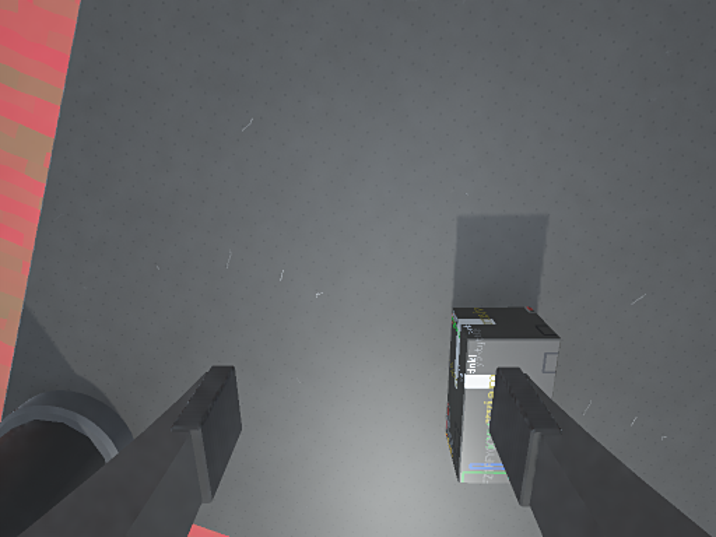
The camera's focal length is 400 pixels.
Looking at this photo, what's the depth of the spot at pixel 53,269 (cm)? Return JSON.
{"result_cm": 25.4}
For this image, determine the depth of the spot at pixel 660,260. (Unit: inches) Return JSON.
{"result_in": 9.4}
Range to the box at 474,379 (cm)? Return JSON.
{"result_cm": 21.6}
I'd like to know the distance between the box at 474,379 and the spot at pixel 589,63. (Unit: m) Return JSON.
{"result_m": 0.177}
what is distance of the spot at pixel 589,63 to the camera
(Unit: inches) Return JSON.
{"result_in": 8.2}
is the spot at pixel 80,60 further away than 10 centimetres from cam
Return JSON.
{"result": true}
